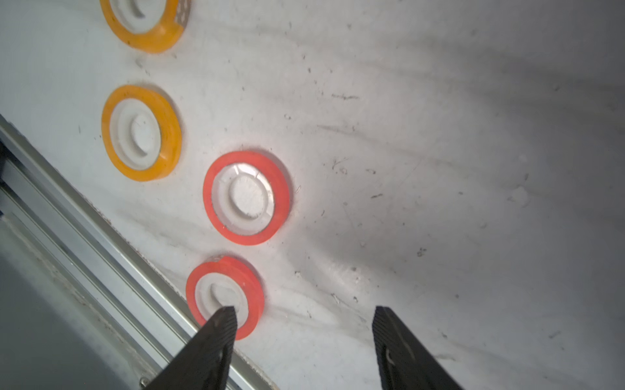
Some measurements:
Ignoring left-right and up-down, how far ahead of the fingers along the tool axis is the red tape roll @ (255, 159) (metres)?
0.053
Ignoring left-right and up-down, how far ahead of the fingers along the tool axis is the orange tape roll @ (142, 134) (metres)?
0.081
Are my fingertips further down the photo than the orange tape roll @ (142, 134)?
yes
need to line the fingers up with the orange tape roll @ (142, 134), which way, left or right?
left
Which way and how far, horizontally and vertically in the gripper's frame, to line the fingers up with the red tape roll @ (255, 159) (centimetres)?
2.9 left / 5.1 up
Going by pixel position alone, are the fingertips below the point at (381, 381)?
no
